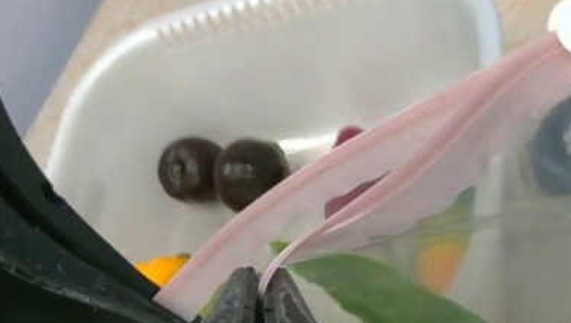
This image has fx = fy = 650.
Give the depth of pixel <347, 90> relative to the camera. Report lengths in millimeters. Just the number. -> 524
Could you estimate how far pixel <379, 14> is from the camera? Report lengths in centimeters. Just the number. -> 44.9
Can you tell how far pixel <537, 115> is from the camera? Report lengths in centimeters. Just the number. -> 16.4
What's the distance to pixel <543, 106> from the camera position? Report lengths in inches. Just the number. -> 6.4
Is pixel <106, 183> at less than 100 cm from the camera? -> yes
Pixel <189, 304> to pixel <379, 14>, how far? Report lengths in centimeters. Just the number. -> 30.4
